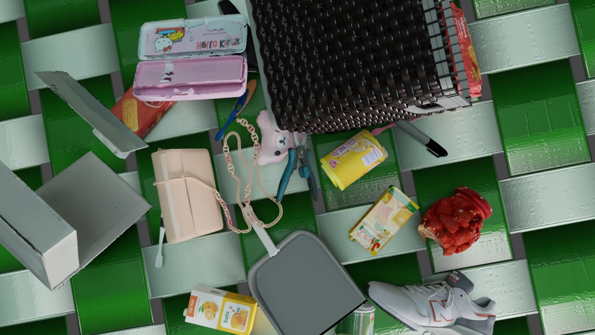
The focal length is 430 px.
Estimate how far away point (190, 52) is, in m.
0.725
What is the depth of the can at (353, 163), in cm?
74.8
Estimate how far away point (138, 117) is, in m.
0.770
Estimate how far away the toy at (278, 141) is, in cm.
76.7
